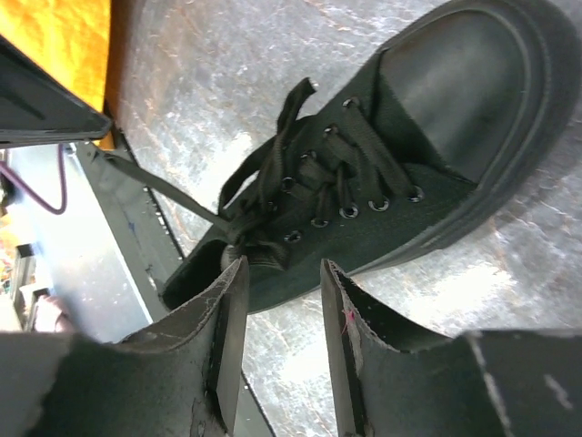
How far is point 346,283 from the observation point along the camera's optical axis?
0.373 ft

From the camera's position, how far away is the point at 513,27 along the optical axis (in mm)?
111

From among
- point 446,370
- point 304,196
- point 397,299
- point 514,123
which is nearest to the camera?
point 446,370

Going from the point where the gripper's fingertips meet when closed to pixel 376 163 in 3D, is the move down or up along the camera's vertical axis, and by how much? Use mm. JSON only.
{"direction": "up", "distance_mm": 44}

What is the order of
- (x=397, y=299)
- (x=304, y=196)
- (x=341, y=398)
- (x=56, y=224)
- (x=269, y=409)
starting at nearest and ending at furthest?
(x=341, y=398) < (x=304, y=196) < (x=397, y=299) < (x=269, y=409) < (x=56, y=224)

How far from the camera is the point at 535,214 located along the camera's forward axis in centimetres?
15.5

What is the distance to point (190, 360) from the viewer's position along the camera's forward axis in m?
0.06

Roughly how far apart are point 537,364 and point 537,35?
11.7 cm

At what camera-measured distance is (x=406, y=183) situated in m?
0.14

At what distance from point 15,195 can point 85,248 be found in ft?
1.24

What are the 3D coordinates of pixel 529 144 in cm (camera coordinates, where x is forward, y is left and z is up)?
(12.0, -8.2, 2.6)

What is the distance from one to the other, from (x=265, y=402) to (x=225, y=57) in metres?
0.29

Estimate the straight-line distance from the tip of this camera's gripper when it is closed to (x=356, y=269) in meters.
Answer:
0.05

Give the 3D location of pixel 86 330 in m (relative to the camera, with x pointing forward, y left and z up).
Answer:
(0.604, 0.347, -0.191)

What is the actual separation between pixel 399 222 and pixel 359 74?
68 mm

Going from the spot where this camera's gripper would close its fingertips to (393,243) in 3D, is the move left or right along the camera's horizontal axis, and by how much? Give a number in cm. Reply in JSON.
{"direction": "right", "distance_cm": 5.1}

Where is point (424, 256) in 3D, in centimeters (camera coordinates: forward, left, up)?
(19.2, -7.3, -2.0)

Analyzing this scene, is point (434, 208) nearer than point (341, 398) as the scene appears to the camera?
No

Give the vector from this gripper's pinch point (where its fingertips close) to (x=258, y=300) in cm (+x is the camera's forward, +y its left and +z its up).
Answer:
(7.9, 1.8, -3.2)

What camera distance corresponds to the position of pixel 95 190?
1.519ft

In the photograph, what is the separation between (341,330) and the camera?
0.309 feet

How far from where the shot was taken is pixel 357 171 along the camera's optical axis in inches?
6.10

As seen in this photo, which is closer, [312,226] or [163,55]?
[312,226]

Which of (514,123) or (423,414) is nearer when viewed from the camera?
(423,414)

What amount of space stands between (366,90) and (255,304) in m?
0.15

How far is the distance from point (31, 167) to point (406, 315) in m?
0.72

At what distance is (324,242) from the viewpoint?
7.38 inches
